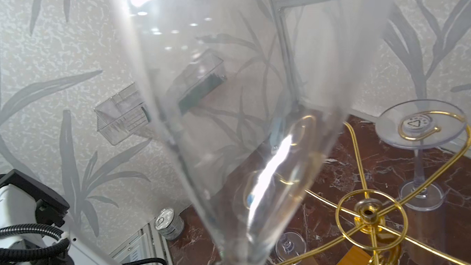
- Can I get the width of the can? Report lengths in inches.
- 3.6 inches wide.
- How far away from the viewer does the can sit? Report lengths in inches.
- 27.9 inches, roughly.
